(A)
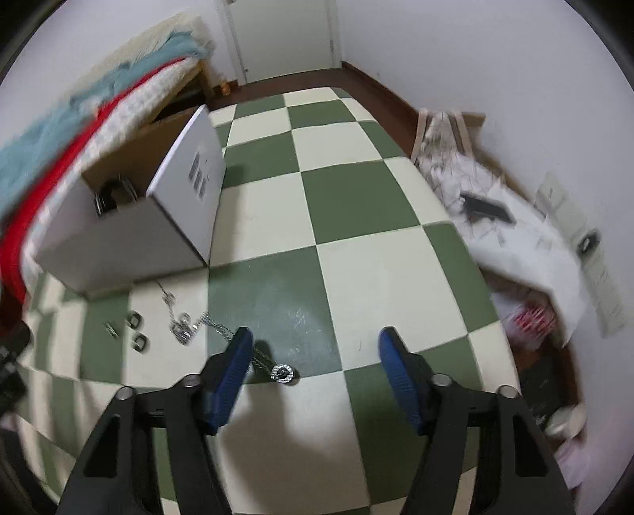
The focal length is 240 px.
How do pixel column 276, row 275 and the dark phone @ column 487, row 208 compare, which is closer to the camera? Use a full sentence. Out of pixel column 276, row 275 and the dark phone @ column 487, row 208, closest to the camera is pixel column 276, row 275.
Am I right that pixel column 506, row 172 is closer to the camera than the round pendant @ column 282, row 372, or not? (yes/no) no
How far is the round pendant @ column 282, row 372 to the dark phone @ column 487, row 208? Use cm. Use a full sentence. The distance of the round pendant @ column 282, row 372 from the dark phone @ column 487, row 208 is about 56.6 cm.
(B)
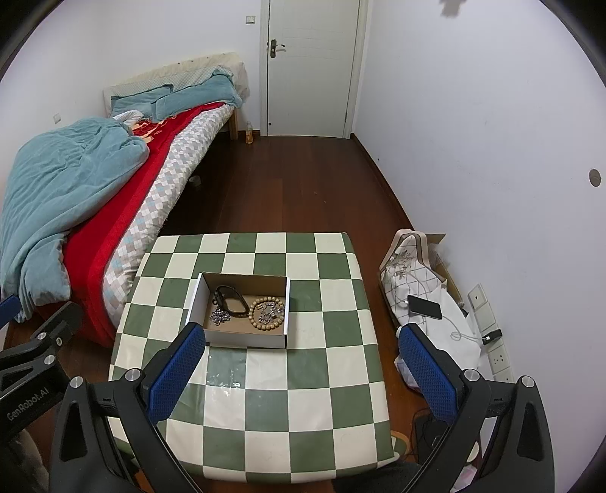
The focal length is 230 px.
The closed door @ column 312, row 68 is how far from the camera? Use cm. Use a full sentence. The camera sees the closed door @ column 312, row 68 at a depth of 160.5 cm.
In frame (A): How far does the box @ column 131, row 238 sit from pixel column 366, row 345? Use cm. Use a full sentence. Going straight from pixel column 366, row 345 to the box @ column 131, row 238 covers 14.8 cm.
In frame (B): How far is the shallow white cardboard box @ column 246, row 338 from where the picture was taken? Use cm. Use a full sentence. Along the camera's viewing axis, the shallow white cardboard box @ column 246, row 338 is 37.7 cm out.
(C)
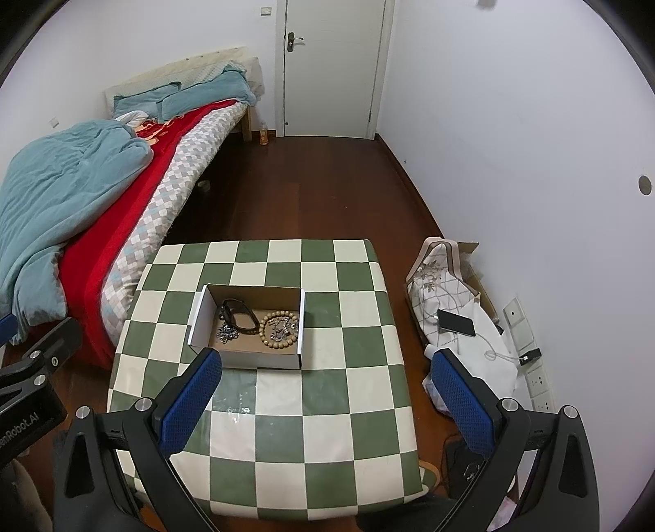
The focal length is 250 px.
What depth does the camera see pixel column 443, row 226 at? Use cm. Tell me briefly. The depth of pixel column 443, row 226 is 119.9 cm.
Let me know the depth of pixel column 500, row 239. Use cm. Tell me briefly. Pixel column 500, row 239 sits 77.2 cm from the camera.
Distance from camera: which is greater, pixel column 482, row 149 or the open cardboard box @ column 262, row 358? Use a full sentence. In terms of distance to the camera, between pixel column 482, row 149 and the open cardboard box @ column 262, row 358 the larger belongs to pixel column 482, row 149.
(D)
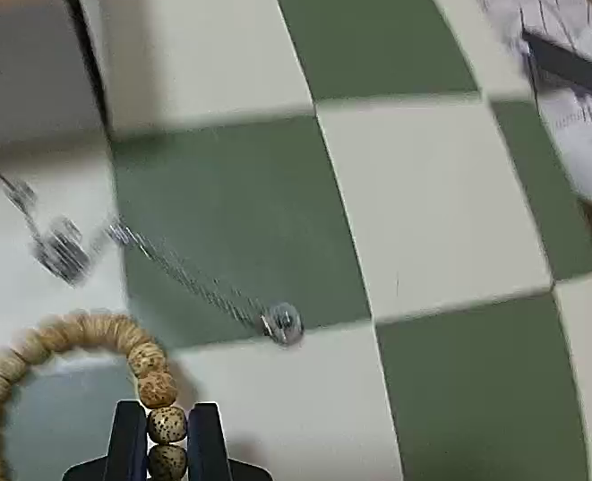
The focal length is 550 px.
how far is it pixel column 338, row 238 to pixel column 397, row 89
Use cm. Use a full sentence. Between pixel column 338, row 238 and pixel column 397, row 89, the distance is 6.9 cm.
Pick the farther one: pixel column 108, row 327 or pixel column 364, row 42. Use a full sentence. Seen from the camera, of pixel column 108, row 327 and pixel column 364, row 42 the further one is pixel column 364, row 42.
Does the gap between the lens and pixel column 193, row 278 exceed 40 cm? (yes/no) no
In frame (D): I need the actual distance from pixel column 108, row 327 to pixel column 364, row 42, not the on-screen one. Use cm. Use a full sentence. The distance of pixel column 108, row 327 from pixel column 364, row 42 is about 14.9 cm.
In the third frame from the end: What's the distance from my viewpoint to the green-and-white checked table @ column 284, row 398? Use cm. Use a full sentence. Along the camera's viewing axis, the green-and-white checked table @ column 284, row 398 is 35.5 cm out.
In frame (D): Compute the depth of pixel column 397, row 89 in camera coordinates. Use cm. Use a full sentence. The z-distance from the camera to pixel column 397, row 89 is 20.8 cm.
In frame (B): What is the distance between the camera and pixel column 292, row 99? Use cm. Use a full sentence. The range from the camera to pixel column 292, row 99 is 185.3 cm.
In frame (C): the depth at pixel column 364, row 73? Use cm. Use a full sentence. The camera sees pixel column 364, row 73 at a depth of 160.6 cm.
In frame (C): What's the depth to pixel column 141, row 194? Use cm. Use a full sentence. From the lens, pixel column 141, row 194 is about 62.9 cm away.
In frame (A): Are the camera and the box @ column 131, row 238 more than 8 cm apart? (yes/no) yes
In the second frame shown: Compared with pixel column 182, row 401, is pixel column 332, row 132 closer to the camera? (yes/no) no
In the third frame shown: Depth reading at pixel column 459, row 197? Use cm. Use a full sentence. From the lens, pixel column 459, row 197 is about 102.1 cm away.
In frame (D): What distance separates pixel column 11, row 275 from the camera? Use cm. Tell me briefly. Pixel column 11, row 275 is at a depth of 15.9 cm.
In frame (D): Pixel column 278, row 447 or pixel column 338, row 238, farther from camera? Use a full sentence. Between pixel column 278, row 447 and pixel column 338, row 238, the greater distance from the camera belongs to pixel column 338, row 238.
